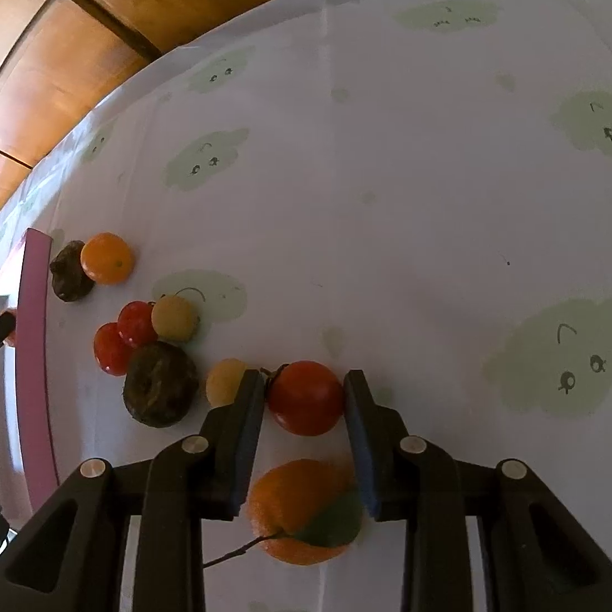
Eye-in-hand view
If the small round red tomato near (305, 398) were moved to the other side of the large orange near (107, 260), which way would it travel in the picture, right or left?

Left.

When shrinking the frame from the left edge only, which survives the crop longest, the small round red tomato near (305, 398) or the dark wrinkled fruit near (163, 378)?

The small round red tomato.

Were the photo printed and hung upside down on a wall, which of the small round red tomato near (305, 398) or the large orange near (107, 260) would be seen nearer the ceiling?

The small round red tomato.

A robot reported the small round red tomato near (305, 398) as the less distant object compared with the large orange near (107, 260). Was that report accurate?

Yes.

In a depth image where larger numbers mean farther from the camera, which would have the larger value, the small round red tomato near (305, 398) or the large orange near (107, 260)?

The large orange.

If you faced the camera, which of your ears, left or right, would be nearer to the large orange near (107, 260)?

Right.

